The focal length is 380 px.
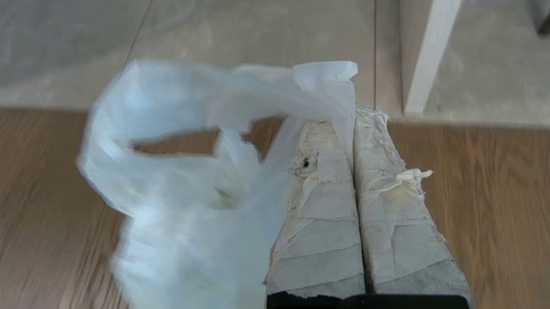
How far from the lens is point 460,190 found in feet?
2.241

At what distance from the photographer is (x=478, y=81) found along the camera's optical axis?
78.2 cm

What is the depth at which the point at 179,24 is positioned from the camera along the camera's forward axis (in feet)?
3.227

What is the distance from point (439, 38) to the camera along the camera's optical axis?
56.2 centimetres

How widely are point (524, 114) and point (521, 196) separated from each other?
18.8 cm

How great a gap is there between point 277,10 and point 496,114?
584 millimetres

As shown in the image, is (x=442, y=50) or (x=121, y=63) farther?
(x=121, y=63)

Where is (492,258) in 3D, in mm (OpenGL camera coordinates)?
(379, -182, -624)

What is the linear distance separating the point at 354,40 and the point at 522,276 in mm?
601

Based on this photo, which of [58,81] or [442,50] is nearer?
[442,50]

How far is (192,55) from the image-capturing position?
927 millimetres

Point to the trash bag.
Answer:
[190,183]

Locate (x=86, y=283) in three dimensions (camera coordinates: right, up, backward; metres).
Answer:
(-0.337, -0.231, -0.722)

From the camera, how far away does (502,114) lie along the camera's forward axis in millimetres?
739

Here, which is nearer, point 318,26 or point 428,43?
point 428,43

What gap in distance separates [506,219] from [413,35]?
0.379 m

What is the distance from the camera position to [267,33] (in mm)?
926

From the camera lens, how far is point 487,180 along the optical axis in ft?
2.239
